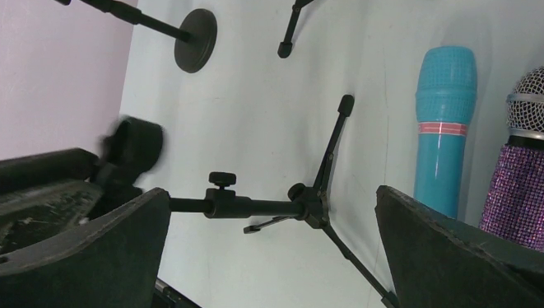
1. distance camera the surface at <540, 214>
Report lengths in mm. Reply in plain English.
The distance between the lens and the surface at <540, 214> is 228 millimetres.
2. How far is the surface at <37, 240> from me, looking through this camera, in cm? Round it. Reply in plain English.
From the lens, the surface at <37, 240> is about 17 centimetres away.
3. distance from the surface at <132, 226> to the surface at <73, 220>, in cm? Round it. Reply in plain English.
The distance separating the surface at <132, 226> and the surface at <73, 220> is roughly 9 centimetres.
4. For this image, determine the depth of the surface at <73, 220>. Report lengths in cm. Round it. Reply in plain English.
Relative to the camera, the surface at <73, 220> sits at a depth of 18 centimetres.
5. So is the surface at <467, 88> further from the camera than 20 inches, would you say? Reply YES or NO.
NO
